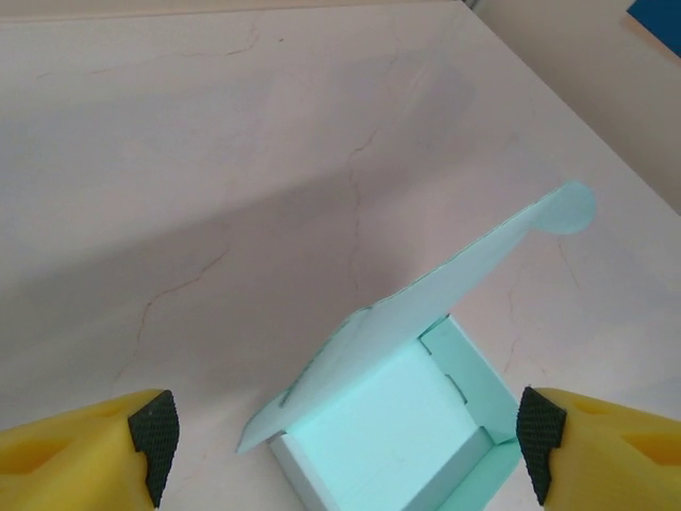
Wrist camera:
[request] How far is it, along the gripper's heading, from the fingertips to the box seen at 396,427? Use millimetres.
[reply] 146 mm forward.
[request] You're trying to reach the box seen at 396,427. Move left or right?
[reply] I'm going with right.
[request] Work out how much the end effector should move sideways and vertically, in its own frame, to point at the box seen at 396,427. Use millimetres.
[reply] The gripper should go 37 mm right and 168 mm down.
